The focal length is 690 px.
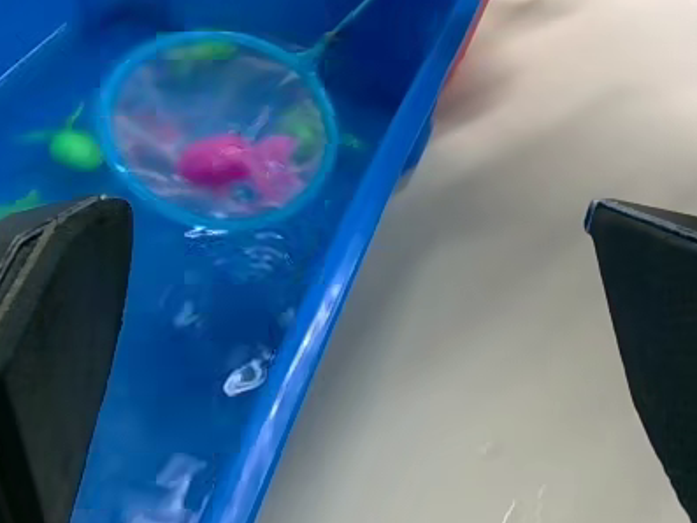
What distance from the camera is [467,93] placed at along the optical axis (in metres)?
0.38

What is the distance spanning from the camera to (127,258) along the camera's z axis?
0.320 ft

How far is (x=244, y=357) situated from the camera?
0.23 metres

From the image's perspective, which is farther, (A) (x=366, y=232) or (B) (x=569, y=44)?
(B) (x=569, y=44)

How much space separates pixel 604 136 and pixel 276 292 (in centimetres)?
23.0

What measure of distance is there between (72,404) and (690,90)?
45.9cm

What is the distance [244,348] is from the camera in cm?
23.3

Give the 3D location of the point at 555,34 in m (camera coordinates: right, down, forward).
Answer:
(0.133, -0.146, 0.446)

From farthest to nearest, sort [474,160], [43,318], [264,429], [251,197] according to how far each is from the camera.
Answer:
[474,160] > [251,197] > [264,429] > [43,318]

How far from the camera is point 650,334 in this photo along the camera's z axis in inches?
3.31

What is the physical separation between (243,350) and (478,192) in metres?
0.15

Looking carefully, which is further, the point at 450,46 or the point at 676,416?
the point at 450,46

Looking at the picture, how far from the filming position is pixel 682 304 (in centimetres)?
7.7

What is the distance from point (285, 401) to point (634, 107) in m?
0.33

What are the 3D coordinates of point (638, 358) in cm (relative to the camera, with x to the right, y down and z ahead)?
(3.6, 1.2, 8.8)

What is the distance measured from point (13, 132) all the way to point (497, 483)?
22.6cm

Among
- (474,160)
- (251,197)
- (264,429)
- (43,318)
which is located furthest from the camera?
(474,160)

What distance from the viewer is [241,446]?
0.16m

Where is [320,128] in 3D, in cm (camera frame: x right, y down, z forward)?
(-1.0, -4.8, 24.9)

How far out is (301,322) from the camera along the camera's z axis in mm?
184

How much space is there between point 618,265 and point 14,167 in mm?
235

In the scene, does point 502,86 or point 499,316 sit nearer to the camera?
point 499,316

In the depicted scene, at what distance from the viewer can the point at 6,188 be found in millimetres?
250
